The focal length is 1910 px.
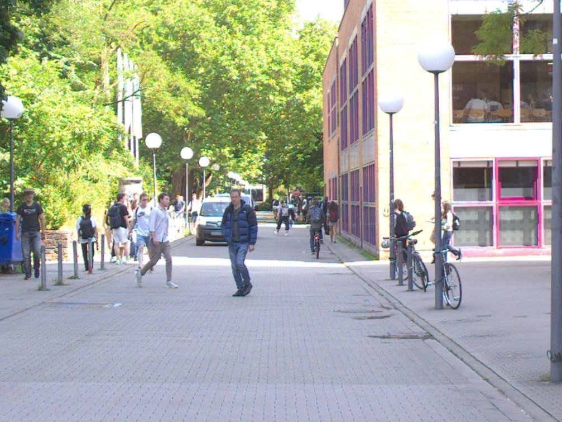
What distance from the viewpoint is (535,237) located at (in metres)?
53.2

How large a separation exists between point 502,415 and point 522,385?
219 centimetres

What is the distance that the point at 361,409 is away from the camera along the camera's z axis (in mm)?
14252

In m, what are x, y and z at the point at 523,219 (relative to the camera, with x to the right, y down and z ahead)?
(6.76, 0.24, 53.15)

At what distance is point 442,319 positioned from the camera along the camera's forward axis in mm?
25343

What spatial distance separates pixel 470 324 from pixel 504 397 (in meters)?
8.73

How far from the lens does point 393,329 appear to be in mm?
23787

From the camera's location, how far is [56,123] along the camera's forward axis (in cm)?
5199

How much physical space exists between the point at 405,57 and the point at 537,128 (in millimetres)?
4136

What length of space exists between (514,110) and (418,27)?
407 cm

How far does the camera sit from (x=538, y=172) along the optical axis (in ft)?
206

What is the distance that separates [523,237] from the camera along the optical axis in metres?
53.2

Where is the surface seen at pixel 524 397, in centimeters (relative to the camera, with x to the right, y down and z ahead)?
(195, 149, 1531)

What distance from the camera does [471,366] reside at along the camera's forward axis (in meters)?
18.3

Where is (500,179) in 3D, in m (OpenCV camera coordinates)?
(7.23, -1.03, 63.01)

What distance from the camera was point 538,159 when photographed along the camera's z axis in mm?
52958
